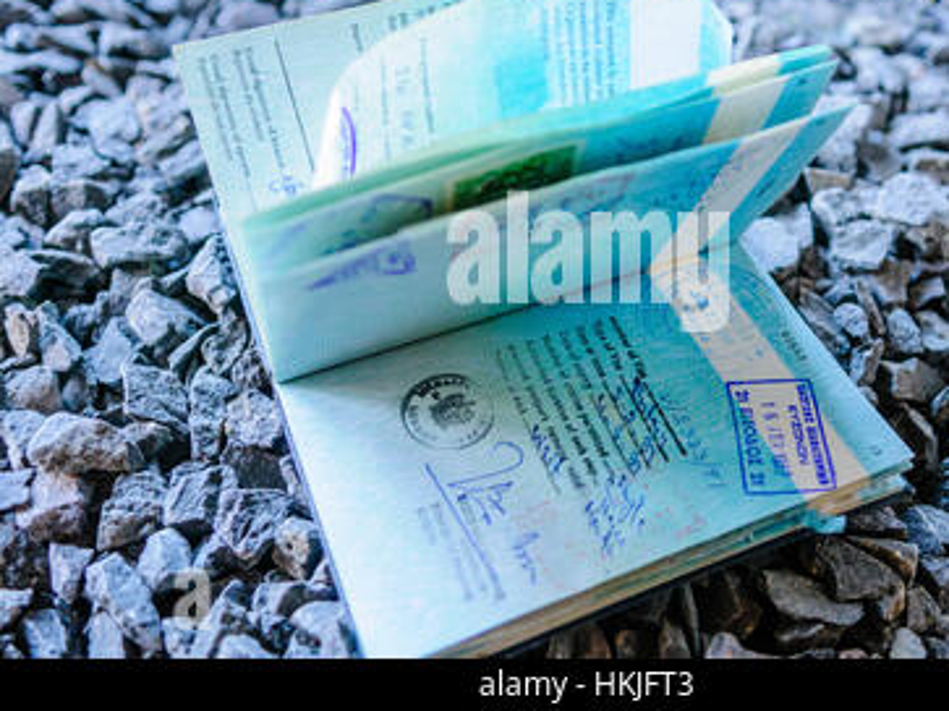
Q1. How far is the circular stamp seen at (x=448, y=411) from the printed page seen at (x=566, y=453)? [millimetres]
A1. 28 mm

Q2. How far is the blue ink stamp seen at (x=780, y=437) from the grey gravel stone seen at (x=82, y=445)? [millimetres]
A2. 158 mm

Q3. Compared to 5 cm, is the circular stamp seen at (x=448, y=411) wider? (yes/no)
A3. no

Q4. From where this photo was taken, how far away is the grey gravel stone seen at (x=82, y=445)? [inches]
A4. 13.6 in

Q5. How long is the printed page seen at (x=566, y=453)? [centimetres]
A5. 12.0 cm

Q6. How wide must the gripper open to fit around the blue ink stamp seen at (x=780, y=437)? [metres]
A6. 0.019 m

